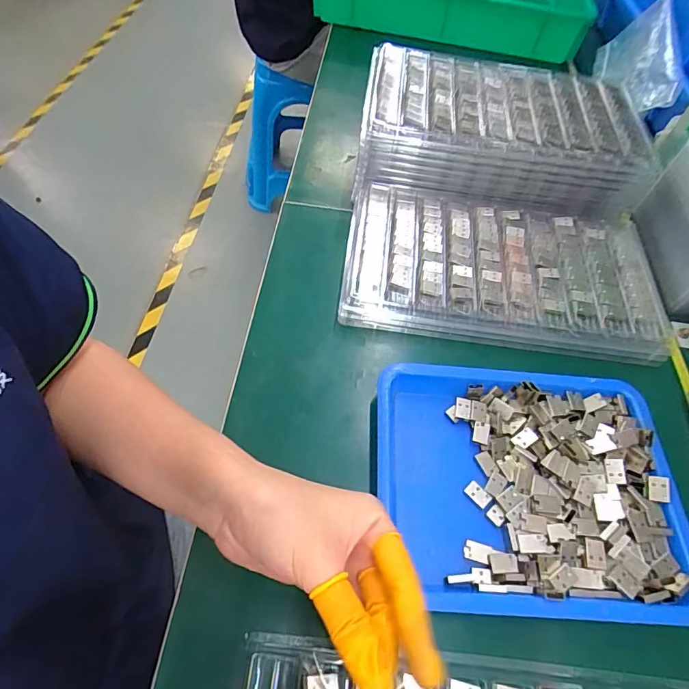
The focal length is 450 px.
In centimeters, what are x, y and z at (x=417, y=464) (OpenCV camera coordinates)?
(5.5, 9.1, 34.5)

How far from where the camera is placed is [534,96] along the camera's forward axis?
48.9cm

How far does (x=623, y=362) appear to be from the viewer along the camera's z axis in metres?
0.416

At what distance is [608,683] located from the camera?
0.278m

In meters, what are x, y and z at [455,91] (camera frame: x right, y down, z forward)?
(0.120, -0.273, 0.489)

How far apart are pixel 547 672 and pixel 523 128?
18.11 inches

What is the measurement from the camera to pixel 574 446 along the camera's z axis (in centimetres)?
34.1

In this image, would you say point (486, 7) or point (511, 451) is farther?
point (486, 7)

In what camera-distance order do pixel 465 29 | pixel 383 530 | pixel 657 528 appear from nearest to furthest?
pixel 383 530 < pixel 657 528 < pixel 465 29

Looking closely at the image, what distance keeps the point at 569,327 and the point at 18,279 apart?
41.1cm

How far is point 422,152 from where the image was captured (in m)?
0.452

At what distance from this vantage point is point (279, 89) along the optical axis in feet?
4.246

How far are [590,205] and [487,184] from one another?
0.115 meters

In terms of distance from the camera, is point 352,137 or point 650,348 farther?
point 352,137

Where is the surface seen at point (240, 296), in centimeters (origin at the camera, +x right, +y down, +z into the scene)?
(-33.9, -15.5, 147.6)

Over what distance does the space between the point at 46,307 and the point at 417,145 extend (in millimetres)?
352

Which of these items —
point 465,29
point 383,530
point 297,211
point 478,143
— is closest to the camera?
point 383,530

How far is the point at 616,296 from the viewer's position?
1.385 feet

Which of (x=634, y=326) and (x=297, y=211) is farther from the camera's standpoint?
(x=297, y=211)

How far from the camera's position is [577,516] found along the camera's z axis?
317 mm

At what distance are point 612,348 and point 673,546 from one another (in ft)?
0.549

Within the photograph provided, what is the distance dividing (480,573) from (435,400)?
12.8cm

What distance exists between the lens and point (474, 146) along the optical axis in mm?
442
